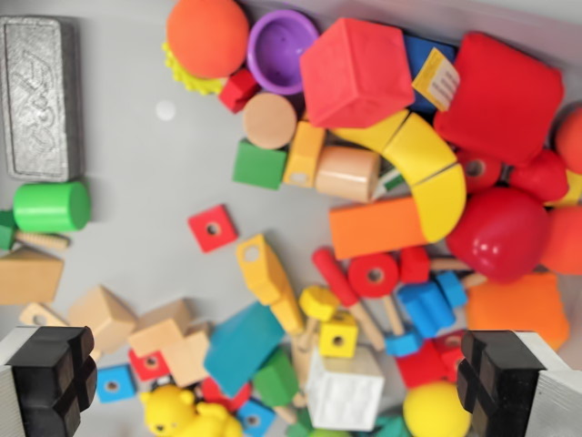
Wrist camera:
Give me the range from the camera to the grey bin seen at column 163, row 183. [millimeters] 416
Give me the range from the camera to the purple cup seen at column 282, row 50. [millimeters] 380
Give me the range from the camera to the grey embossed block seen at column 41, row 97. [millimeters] 378
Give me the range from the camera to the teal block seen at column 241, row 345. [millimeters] 418
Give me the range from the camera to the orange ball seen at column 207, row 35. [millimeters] 332
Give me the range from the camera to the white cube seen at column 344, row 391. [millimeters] 412
